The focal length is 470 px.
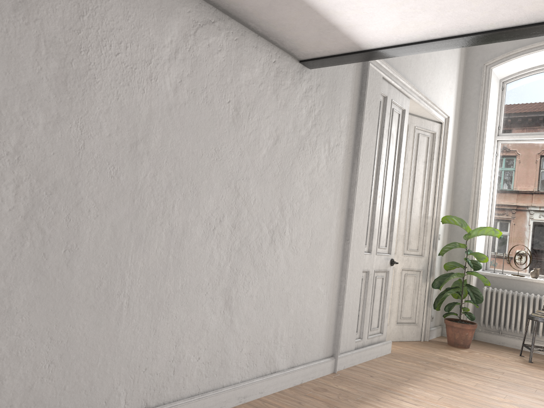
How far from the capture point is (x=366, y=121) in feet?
14.5

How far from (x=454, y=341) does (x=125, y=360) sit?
463 centimetres

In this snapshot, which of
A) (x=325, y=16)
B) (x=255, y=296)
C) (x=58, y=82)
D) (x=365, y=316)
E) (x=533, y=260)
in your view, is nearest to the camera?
(x=58, y=82)

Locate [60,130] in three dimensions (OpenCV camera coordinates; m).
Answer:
(-0.94, -0.34, 2.10)

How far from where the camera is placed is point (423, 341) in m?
5.96

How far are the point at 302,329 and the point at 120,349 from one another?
5.57 ft

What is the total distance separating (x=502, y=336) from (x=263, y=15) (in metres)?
5.49

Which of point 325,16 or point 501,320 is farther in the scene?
point 501,320

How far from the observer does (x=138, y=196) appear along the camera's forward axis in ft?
8.05

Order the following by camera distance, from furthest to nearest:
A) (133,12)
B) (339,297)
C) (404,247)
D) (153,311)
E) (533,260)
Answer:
(533,260)
(404,247)
(339,297)
(153,311)
(133,12)

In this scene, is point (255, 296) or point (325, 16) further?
point (255, 296)

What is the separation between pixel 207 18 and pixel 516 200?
18.0 feet

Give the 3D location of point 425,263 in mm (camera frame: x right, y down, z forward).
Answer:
(1953, 703, 6003)

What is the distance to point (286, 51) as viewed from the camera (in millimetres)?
3347

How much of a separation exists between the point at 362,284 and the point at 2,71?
11.8 feet

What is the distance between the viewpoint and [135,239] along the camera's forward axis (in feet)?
8.05

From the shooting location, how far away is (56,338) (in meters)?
2.15

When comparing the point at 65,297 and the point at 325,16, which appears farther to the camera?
the point at 325,16

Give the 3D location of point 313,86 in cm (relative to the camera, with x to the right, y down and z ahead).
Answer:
(33, -95, 369)

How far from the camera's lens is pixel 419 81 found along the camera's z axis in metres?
5.41

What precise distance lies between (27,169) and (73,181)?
8.3 inches

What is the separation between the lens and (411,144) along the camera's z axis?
5854mm

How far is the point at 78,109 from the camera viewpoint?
7.10 feet
